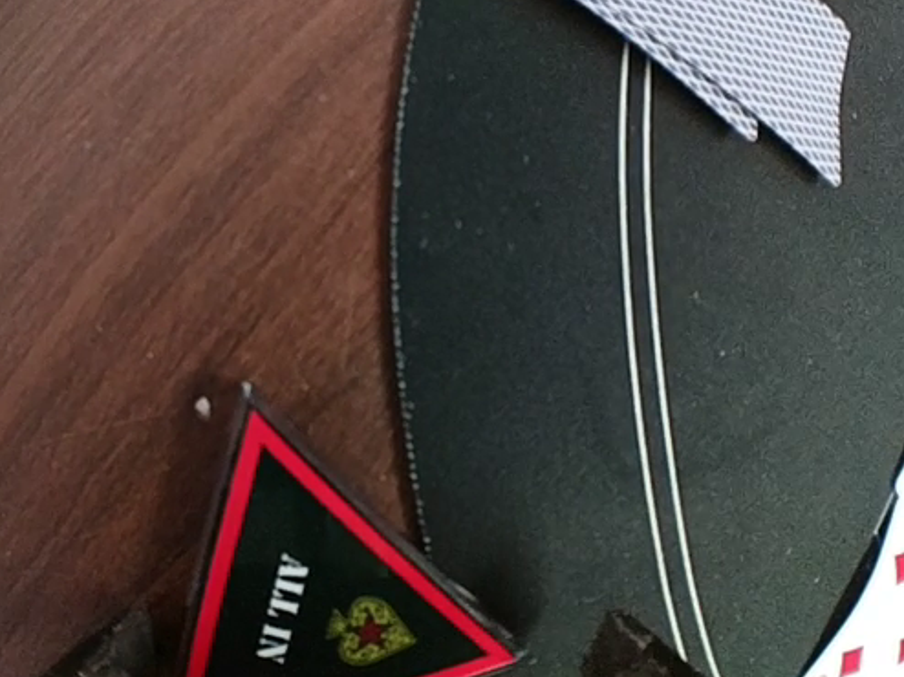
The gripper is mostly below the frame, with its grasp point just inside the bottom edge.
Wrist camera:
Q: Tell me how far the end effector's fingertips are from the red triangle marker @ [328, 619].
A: Approximately 11 millimetres.
